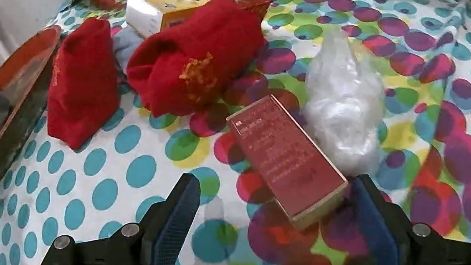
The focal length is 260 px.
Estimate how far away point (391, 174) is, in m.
0.11
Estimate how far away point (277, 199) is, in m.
0.10
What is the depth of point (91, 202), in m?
0.14
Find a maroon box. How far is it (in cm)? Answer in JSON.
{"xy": [307, 186], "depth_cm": 9.8}
